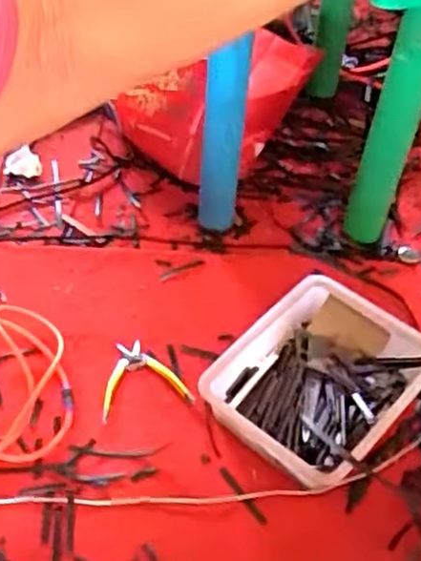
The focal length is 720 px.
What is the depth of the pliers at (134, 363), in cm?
101.8
